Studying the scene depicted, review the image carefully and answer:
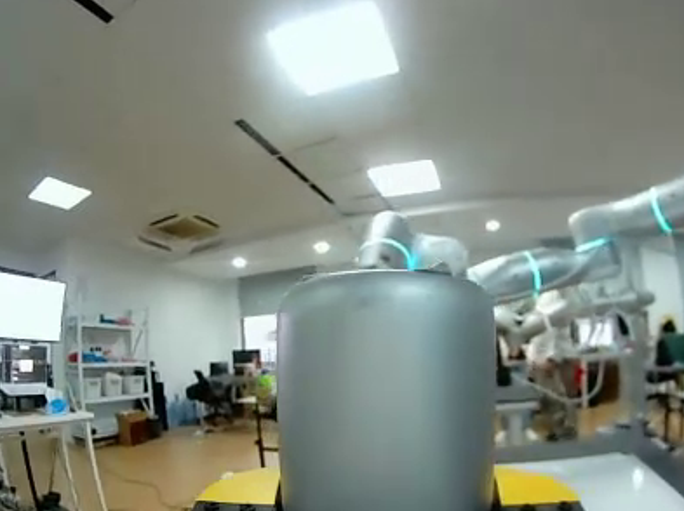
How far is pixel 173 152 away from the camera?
2738 millimetres

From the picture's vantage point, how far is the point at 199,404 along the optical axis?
4909 mm

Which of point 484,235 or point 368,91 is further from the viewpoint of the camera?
point 484,235

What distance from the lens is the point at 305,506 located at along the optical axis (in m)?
0.064

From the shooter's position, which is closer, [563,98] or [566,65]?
[566,65]

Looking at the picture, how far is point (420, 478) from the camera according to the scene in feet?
0.195

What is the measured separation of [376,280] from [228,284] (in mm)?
6367

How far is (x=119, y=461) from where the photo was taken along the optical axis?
271.8 cm

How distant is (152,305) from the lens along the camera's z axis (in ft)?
15.783

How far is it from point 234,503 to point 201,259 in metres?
5.416

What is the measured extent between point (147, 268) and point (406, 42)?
4.582 meters

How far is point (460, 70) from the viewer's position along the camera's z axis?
2054 millimetres

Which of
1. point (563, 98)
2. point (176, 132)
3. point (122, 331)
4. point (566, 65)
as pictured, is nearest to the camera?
point (566, 65)

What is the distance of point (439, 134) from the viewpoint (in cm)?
278.1

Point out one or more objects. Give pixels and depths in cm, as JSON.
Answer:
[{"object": "probe", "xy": [387, 405], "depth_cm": 6.4}]

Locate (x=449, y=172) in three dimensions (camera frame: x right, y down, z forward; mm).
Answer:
(1002, -812, 3365)

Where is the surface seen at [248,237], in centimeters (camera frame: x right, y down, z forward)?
(-124.2, -26.2, 477.5)

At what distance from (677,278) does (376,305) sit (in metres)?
5.886
